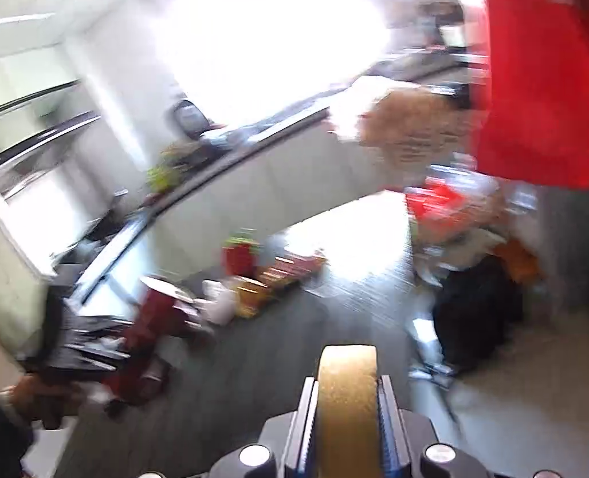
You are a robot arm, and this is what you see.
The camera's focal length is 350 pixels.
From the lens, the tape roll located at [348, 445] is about 0.092 m away.
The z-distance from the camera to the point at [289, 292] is 0.523 m.
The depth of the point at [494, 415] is 0.781 m.
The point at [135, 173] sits 2.326 m from the camera.
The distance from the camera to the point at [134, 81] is 2.241 m.
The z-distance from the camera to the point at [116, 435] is 0.458 m.
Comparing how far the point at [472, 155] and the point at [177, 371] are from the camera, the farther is the point at [472, 155].
